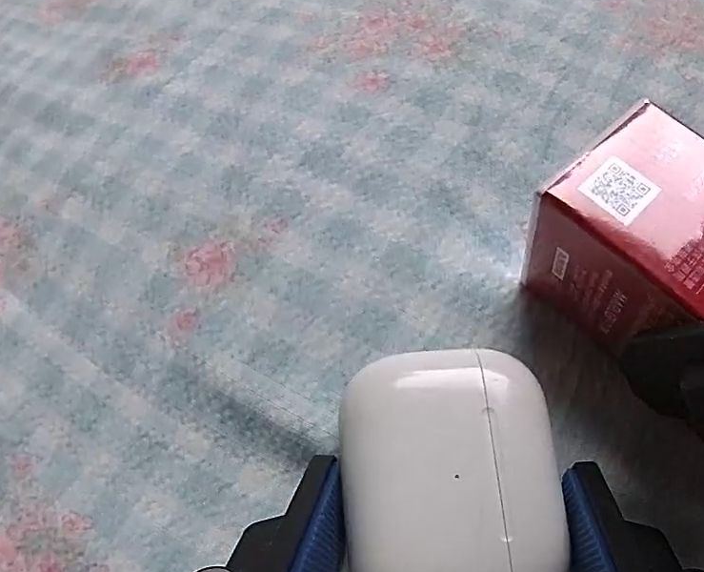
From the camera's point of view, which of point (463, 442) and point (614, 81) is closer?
point (463, 442)

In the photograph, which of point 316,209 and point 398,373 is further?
point 316,209

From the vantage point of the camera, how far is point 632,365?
114 millimetres

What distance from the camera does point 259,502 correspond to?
120mm

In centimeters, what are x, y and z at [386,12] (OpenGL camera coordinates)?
(0.9, 9.8, -19.5)

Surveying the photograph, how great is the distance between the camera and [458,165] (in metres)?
0.157

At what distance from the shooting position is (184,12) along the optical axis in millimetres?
209

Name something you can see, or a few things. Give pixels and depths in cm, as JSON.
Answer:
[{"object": "chequered bedsheet", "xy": [170, 172], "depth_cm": 16.7}, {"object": "carton", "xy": [647, 218], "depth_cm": 10.5}, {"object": "white earbud case", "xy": [446, 505], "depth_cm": 10.1}]

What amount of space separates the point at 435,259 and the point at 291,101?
71mm

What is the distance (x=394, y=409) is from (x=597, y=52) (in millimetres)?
144

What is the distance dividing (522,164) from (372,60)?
0.205ft

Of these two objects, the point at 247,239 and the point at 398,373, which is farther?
the point at 247,239

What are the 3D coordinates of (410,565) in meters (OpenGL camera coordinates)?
(0.009, -0.050, -0.097)

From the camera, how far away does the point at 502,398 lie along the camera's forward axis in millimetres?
111

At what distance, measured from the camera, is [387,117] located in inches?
6.64

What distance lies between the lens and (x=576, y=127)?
0.162 meters

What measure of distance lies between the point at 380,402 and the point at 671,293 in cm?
6.0

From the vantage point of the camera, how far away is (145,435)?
129 mm
